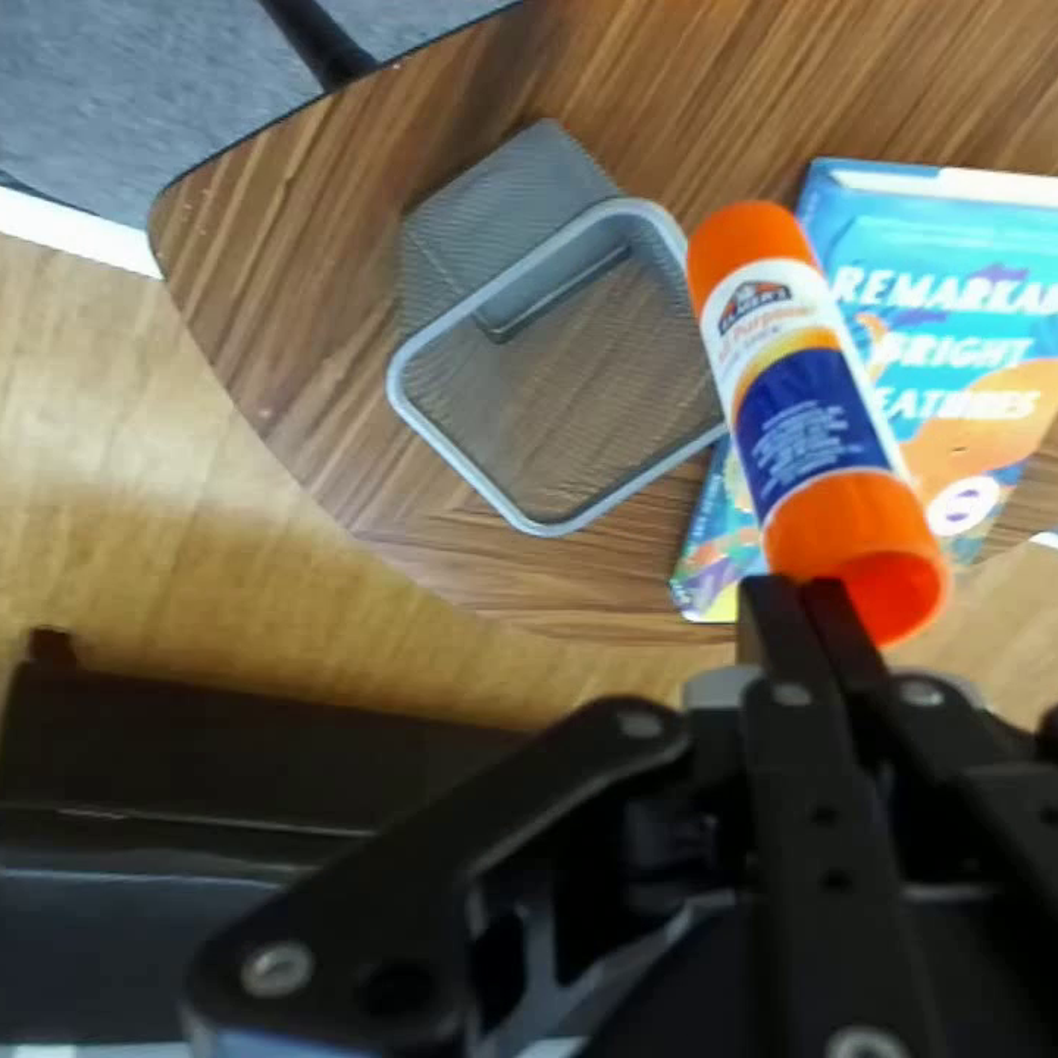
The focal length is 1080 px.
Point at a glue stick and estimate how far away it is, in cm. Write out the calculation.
Pixel: (805, 398)
Opposite edges: (737, 457), (867, 401)
Apparent span = sqrt((867 - 737)**2 + (457 - 401)**2) = 142 px
Physical span ~ 2.4 cm
Depth = focal length * physical span / apparent span = 1080 * 2.4 / 142 = 18.3 cm
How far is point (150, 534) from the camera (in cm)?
163.3
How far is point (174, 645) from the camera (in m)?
1.76
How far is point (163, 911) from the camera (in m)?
1.45
